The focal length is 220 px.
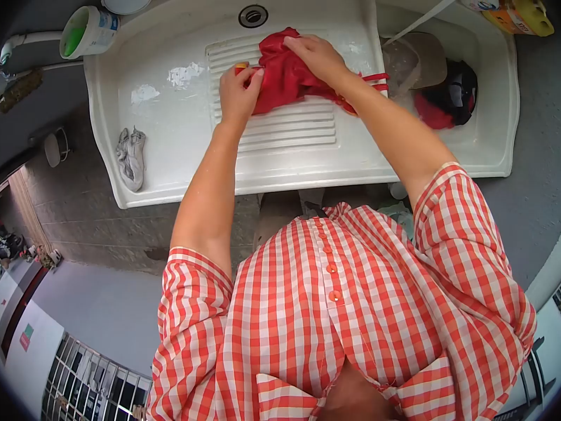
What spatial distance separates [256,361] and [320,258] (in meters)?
0.141

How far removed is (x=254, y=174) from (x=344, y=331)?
0.357 m

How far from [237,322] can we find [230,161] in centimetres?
24.1

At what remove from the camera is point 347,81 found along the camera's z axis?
267 mm

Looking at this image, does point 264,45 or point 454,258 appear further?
point 264,45

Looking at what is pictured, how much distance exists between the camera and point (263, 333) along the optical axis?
183 mm

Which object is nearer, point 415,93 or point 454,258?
point 454,258

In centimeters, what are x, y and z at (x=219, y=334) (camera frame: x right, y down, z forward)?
(-6.0, 12.2, 18.0)

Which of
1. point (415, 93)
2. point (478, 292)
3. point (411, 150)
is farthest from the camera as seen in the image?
point (415, 93)

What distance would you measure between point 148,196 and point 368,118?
52.2 cm

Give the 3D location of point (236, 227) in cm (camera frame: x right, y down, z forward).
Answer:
(-30.1, 11.7, 146.6)

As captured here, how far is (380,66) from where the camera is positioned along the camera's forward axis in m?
0.351

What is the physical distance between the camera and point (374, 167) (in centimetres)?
43.7

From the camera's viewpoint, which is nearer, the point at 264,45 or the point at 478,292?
the point at 478,292

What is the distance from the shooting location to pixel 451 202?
0.172 metres

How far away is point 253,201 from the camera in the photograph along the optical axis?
4.467 ft

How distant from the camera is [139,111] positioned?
0.418 meters

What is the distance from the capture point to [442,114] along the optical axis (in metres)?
0.470

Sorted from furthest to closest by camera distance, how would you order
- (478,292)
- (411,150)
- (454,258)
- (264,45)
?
(264,45)
(411,150)
(454,258)
(478,292)

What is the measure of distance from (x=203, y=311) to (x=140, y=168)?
43.5 cm

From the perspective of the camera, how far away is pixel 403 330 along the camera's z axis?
14.9 cm

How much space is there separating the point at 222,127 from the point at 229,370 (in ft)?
1.093

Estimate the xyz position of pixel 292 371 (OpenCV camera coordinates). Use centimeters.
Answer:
(0.9, 13.7, 14.5)
